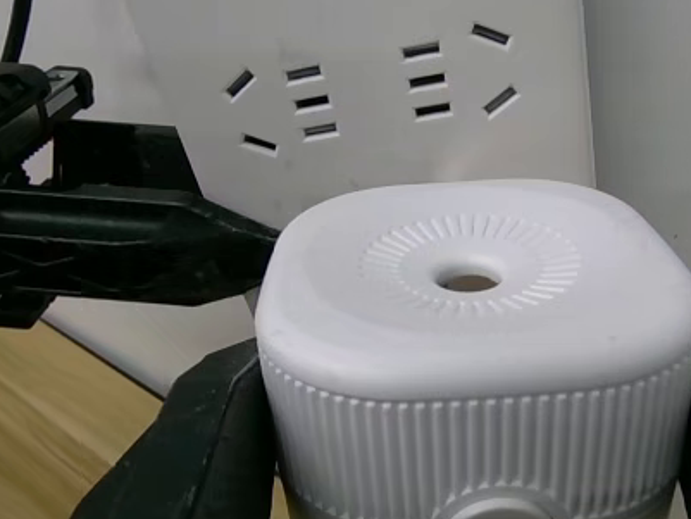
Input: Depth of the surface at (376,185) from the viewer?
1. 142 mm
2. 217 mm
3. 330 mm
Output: 1
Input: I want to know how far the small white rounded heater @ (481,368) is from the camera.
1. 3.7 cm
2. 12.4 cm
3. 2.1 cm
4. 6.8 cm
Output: 4
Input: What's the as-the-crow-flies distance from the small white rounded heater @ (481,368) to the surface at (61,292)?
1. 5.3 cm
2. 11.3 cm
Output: 2
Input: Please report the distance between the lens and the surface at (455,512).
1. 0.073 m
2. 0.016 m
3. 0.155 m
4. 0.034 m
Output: 1
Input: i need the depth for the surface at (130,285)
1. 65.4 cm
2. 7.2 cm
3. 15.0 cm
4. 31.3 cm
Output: 3
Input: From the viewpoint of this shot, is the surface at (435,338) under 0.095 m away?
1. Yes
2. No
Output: 1
